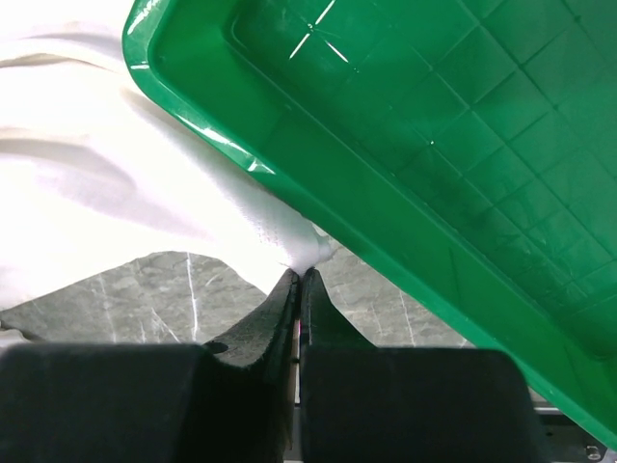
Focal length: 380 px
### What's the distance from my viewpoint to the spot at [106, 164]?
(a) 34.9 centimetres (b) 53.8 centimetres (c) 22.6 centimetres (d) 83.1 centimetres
(c)

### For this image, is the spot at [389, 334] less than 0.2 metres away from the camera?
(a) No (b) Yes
(a)

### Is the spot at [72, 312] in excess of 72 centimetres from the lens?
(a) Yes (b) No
(b)

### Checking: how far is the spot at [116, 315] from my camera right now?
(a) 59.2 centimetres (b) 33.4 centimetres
(b)

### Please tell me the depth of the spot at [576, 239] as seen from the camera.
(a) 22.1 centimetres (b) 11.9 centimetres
(a)

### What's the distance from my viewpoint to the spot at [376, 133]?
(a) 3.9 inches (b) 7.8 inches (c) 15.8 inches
(b)

